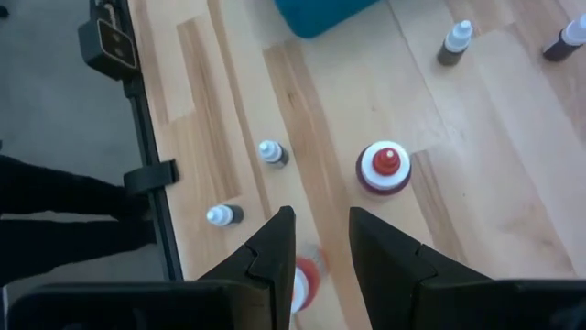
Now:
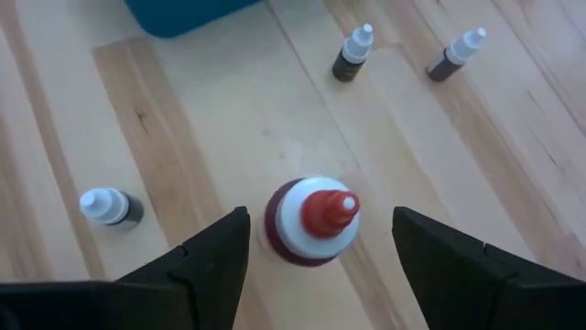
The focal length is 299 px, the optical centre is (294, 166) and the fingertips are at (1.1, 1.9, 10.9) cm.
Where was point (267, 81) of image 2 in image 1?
[379, 68]
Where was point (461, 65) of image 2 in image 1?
[578, 46]
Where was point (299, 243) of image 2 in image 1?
[374, 180]
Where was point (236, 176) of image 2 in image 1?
[349, 139]
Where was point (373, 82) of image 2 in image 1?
[477, 65]
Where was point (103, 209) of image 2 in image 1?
[269, 153]
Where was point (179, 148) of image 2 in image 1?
[312, 117]
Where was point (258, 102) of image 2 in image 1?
[371, 85]
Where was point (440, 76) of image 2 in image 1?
[557, 56]
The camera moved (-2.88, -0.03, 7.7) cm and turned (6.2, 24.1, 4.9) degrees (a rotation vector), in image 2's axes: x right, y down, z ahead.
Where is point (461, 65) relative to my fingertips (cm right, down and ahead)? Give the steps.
Same point in image 1: (578, 46)
Lens distortion: small
Corrected for the turn = (578, 46) rotated by (-6.2, -24.1, -4.9) degrees = (388, 91)
Shift in x = 388 - 461 = -73 px
Pixels from centre = 388 - 294 = 94 px
Depth = (focal length * move right - pixels from centre * move ahead) / shift = (299 * (-2.88) - 94 * 7.7) / (-73) = (-861.12 - 723.8) / (-73) = -1584.92 / (-73) = 21.7 cm
Right of the camera ≈ 12.3 cm
Down from the camera ≈ -7.4 cm
Offset = (right, down, depth) - fingertips = (12.3, -7.4, 21.7) - (1.1, 1.9, 10.9) = (11.2, -9.3, 10.8) cm
Would closing now pinch that exact spot? no
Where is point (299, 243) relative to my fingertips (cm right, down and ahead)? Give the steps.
Same point in image 1: (374, 180)
Lens distortion: small
Corrected for the turn = (374, 180) rotated by (-6.2, -24.1, -4.9) degrees = (248, 211)
Shift in x = 248 - 299 = -51 px
Pixels from centre = 248 - 294 = -46 px
Depth = (focal length * move right - pixels from centre * move ahead) / shift = (299 * (-2.88) - (-46) * 7.7) / (-51) = (-861.12 - (-354.2)) / (-51) = -506.92 / (-51) = 9.9 cm
Right of the camera = (x - centre x) * depth / focal length = (299 - 294) * 9.9 / 299 = 0.2 cm
Down from the camera = (y - centre y) * depth / focal length = (243 - 166) * 9.9 / 299 = 2.5 cm
Offset = (right, down, depth) - fingertips = (0.2, 2.5, 9.9) - (1.1, 1.9, 10.9) = (-0.9, 0.6, -1.0) cm
Would closing now pinch that exact spot? yes
